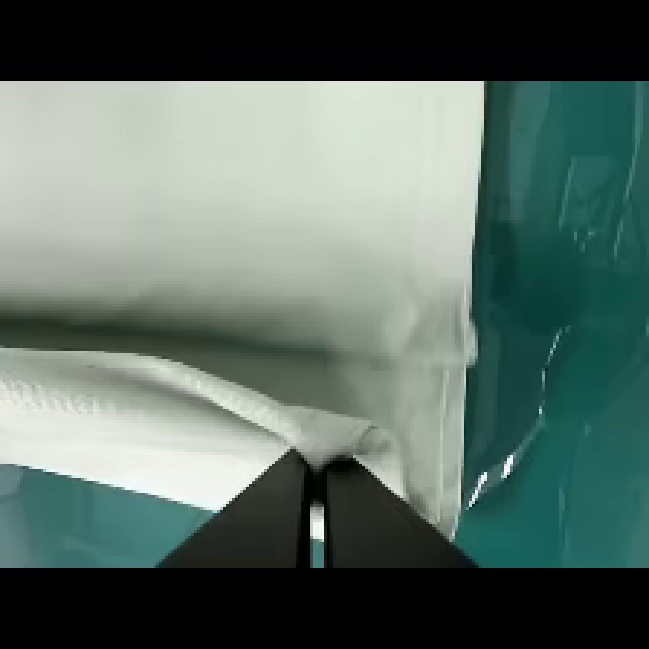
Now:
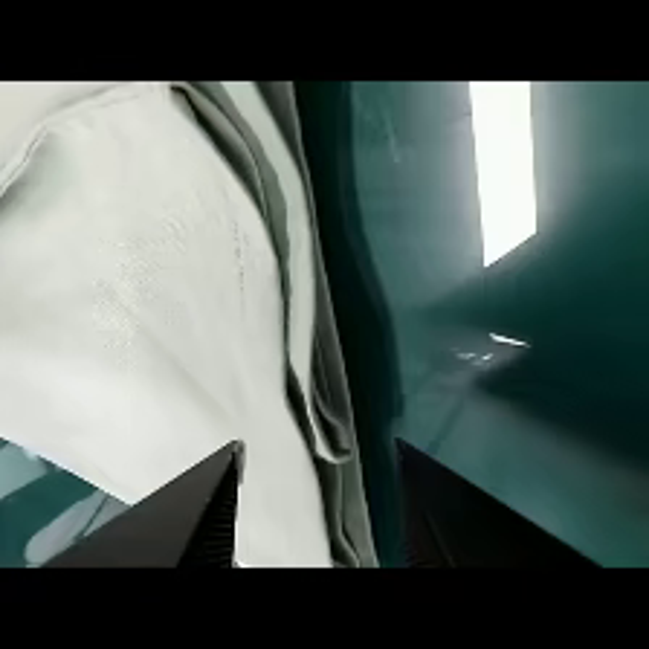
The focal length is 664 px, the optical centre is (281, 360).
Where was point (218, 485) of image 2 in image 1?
on the gripper
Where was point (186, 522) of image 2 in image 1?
on the gripper
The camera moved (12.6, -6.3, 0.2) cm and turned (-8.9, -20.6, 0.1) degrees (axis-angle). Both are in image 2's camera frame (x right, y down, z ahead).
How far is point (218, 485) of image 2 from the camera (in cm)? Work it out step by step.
Same point in image 1: it moves with the camera, so can't triangulate
Depth ≈ 14.0 cm
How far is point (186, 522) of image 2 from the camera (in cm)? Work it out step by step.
Same point in image 1: it moves with the camera, so can't triangulate
Depth ≈ 12.2 cm
